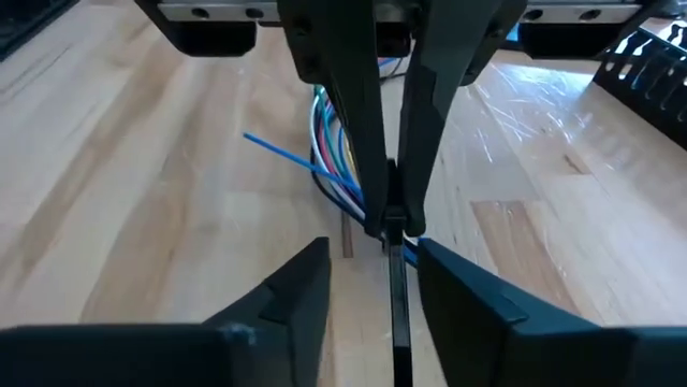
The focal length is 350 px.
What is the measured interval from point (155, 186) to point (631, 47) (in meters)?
0.350

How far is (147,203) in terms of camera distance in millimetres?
179

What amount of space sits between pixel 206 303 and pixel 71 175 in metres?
0.116

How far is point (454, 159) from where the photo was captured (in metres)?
0.216

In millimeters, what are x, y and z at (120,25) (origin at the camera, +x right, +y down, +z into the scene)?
(-206, -156, 318)

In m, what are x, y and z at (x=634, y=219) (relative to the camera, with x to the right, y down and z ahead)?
(0.161, 0.014, 0.191)

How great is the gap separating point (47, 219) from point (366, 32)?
0.574 ft

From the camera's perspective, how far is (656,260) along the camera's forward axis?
173mm

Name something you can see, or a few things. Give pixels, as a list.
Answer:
- cables [332, 145]
- ziptie [394, 282]

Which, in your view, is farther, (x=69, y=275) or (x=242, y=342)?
(x=69, y=275)

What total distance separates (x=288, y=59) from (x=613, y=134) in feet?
0.830

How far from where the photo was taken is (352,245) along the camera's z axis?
16.9 centimetres

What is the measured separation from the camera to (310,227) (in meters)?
0.175

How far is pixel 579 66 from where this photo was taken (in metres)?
0.316

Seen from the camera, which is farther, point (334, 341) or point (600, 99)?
point (600, 99)

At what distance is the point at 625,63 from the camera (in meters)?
0.270

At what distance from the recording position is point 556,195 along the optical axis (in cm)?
20.1

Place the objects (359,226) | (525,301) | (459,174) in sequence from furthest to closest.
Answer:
(459,174)
(359,226)
(525,301)
